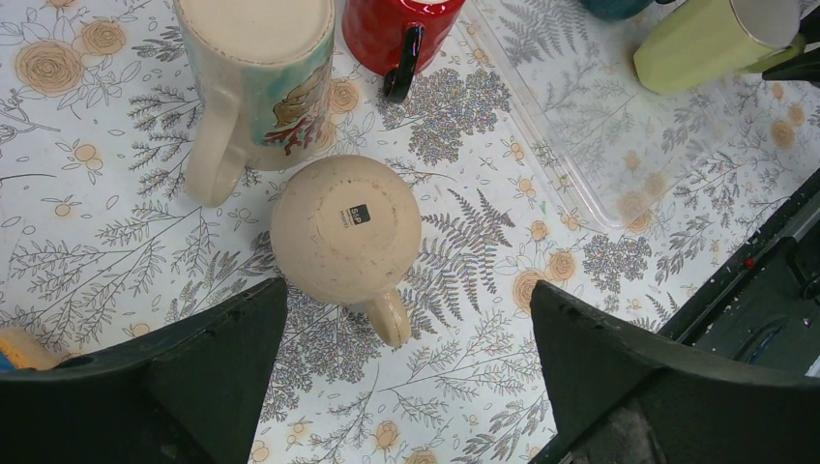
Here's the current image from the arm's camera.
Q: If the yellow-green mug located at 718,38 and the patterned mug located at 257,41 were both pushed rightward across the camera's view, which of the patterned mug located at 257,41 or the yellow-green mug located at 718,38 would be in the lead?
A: the yellow-green mug
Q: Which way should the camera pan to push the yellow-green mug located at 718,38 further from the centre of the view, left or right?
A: left
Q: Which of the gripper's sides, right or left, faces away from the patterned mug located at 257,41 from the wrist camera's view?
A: right
